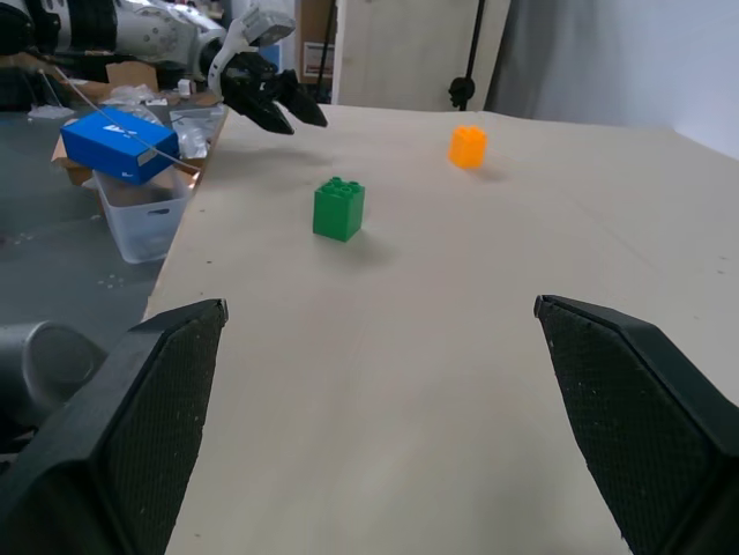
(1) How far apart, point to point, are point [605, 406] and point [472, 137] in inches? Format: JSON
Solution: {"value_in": 19.6}
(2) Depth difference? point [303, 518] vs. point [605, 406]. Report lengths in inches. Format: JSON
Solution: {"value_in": 4.1}
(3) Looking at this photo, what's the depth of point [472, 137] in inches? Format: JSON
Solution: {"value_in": 21.0}
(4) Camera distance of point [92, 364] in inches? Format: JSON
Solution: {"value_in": 16.0}
